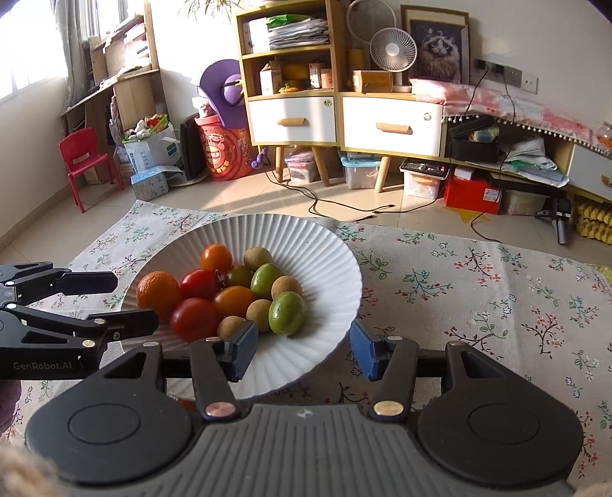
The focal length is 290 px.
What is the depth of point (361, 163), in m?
1.053
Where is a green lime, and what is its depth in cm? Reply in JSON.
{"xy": [287, 314], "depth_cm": 19.6}
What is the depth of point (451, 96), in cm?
74.0
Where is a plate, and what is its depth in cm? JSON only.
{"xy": [329, 245], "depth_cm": 25.7}
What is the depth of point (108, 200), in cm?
142.1
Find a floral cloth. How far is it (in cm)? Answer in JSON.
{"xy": [478, 291], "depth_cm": 23.6}
